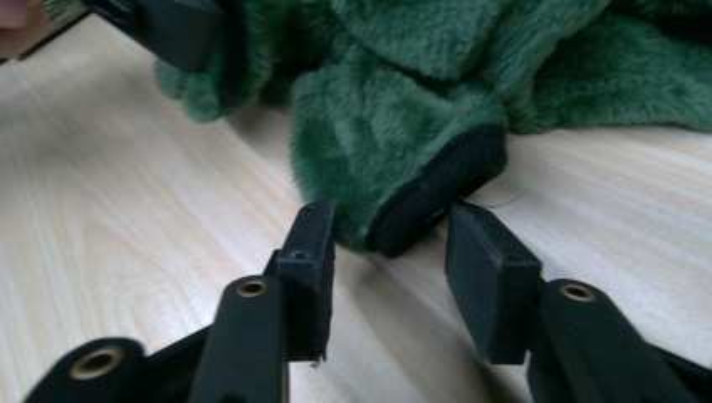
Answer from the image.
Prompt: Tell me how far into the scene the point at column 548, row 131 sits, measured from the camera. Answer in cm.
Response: It's roughly 12.5 cm from the lens.

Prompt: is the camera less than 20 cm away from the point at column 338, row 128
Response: Yes

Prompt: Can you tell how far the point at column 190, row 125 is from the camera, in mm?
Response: Estimated at 177 mm.

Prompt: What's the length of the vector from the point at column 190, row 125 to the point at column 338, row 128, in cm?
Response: Looks like 8.7 cm.

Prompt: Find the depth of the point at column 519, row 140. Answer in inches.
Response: Looks like 5.0 in.

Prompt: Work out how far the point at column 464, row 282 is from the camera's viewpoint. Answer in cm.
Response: Somewhere near 8.0 cm.

